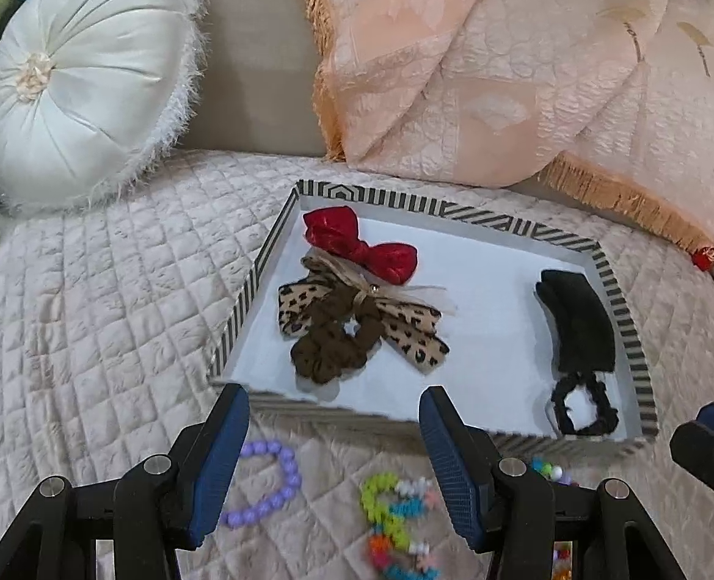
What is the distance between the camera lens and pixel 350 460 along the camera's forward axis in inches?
8.66

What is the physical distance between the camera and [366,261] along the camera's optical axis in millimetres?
312

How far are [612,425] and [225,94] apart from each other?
1.914 ft

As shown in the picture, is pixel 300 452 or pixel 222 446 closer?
pixel 222 446

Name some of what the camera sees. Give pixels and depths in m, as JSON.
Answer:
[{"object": "peach textured throw", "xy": [551, 58], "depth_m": 0.338}, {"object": "round pleated satin cushion", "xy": [86, 82], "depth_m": 0.296}]

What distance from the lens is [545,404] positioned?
25.4 centimetres

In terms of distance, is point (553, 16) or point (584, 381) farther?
point (553, 16)

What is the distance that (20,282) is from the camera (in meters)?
0.287

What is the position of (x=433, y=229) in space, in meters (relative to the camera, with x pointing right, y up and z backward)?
(0.078, 0.062, -0.375)

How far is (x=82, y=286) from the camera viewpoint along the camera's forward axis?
293 millimetres

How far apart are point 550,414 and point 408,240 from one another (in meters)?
0.206

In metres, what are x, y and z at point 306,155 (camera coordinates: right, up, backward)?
(-0.068, 0.189, -0.505)

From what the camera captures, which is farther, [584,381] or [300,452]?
[584,381]

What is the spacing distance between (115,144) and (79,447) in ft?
1.052

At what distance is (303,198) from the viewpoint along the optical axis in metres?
0.371

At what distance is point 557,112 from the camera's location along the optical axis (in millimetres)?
359

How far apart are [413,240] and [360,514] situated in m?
0.252

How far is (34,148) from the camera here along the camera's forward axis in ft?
0.999
